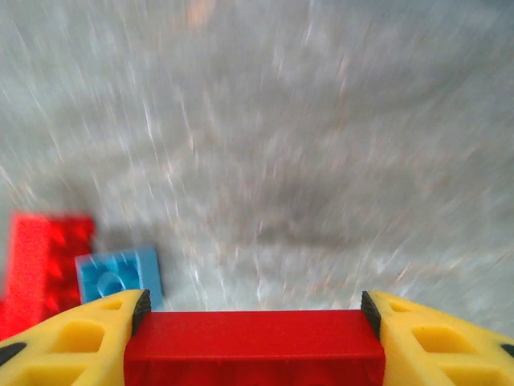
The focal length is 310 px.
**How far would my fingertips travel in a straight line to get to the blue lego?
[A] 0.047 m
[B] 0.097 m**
B

